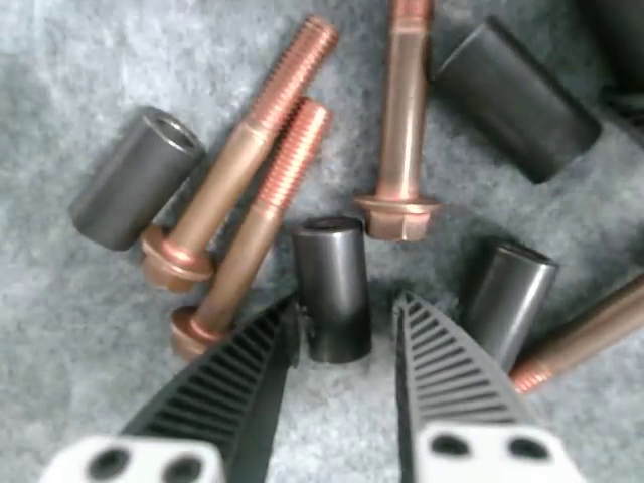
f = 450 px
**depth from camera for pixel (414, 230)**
Estimated at 11.3 centimetres.

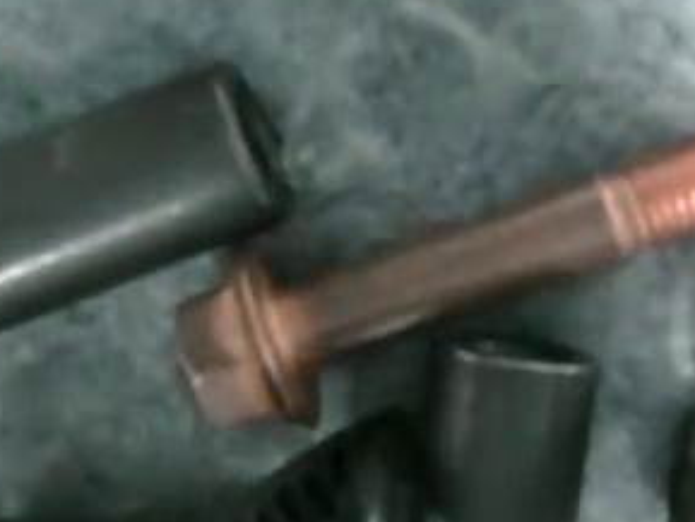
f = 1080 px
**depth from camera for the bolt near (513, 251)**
Estimated at 9.9 centimetres.

